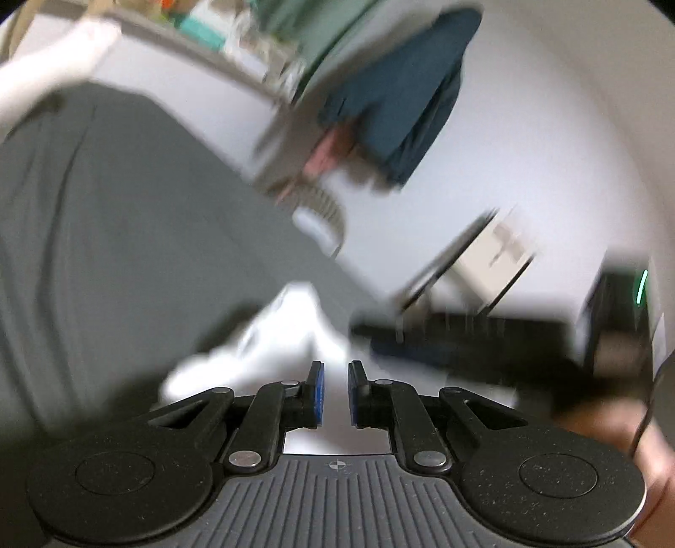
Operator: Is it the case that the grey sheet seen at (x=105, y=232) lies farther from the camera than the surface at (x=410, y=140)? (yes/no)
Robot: no
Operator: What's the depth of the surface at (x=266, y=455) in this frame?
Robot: about 6.2cm
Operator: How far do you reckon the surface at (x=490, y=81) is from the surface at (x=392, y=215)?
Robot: about 92.0cm
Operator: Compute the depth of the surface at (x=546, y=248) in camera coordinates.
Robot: about 144.7cm
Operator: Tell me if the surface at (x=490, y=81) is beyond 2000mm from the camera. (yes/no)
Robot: no
